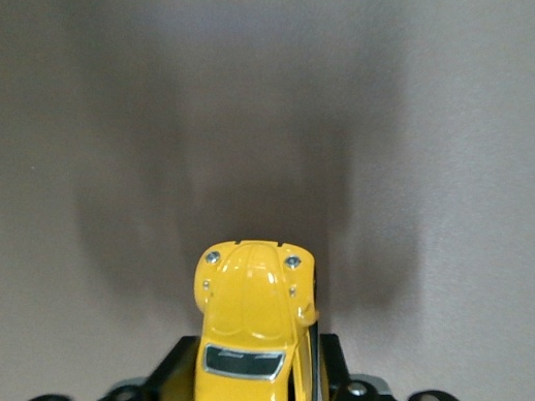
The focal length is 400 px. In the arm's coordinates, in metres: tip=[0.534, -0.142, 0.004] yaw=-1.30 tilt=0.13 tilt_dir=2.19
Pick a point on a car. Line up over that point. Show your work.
Car: at (256, 349)
Spot straight below the gripper: (258, 351)
Error right in the image: about 0.006 m
Error up in the image: about 0.020 m
Image right, in the arm's axes = (cos(yaw), sin(yaw)) = (cos(-1.30), sin(-1.30)) = (0.267, -0.964)
Image up, in the arm's axes = (-sin(yaw), cos(yaw)) = (0.964, 0.267)
Move = error right * image right + error up * image up = 0.006 * (0.267, -0.964) + 0.020 * (0.964, 0.267) = (0.021, 0.000) m
Goal = tip + move = (0.534, -0.142) + (0.021, 0.000) = (0.555, -0.142) m
Length of the move = sqrt(0.021^2 + 0.000^2) = 0.021 m
Lined up to begin with (within 0.02 m)? 0.021 >= 0.02, so no
